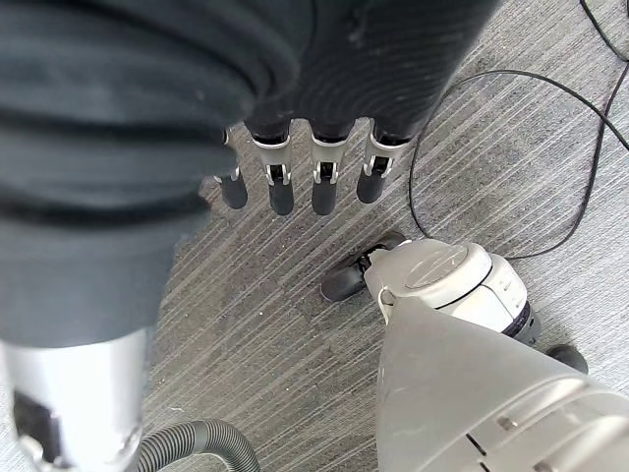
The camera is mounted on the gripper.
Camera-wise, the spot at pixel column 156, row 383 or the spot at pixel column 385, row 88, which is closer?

The spot at pixel column 385, row 88

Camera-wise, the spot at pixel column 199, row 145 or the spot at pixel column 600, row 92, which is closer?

The spot at pixel column 199, row 145

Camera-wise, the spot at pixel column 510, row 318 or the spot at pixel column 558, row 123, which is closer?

The spot at pixel column 510, row 318

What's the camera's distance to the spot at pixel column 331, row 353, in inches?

25.5 in

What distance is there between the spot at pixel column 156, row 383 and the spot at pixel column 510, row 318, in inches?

30.2 in

